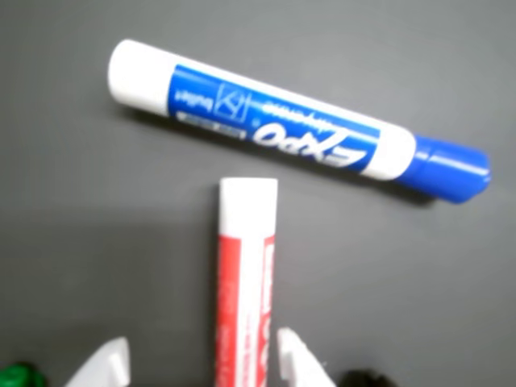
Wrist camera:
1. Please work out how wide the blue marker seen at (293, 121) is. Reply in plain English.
The blue marker seen at (293, 121) is roughly 1.9 centimetres across.
